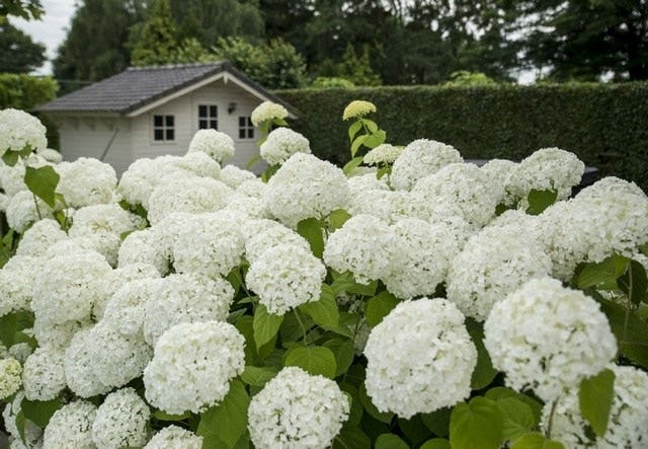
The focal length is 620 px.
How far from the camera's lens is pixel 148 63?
29.9 meters

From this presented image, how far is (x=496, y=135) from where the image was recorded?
14.2 meters

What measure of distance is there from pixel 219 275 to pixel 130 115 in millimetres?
14536

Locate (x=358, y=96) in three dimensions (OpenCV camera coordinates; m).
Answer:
(0.97, -3.53, 17.22)

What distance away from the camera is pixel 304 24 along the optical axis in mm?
35938

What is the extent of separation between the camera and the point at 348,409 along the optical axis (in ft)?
4.82

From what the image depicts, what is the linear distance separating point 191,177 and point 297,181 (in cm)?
97

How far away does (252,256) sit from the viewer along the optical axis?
1.83m

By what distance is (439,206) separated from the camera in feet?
6.68

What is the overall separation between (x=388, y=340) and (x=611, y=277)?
58 centimetres

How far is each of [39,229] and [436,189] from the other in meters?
1.96

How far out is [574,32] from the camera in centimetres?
2127

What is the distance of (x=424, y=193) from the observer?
2186 mm

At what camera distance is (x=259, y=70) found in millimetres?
21688

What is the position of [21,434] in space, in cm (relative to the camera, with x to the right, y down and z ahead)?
(-109, 76, 225)

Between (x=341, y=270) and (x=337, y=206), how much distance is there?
472mm

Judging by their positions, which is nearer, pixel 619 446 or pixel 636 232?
pixel 619 446

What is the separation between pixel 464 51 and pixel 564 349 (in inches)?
1002

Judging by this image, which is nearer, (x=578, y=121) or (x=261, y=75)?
(x=578, y=121)

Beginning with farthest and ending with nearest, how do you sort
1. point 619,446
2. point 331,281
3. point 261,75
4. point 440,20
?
point 440,20, point 261,75, point 331,281, point 619,446

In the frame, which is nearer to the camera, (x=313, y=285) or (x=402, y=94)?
(x=313, y=285)

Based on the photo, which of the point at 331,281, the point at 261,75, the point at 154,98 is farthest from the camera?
the point at 261,75

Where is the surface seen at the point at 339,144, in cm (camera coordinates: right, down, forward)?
(46, -232, 1806)
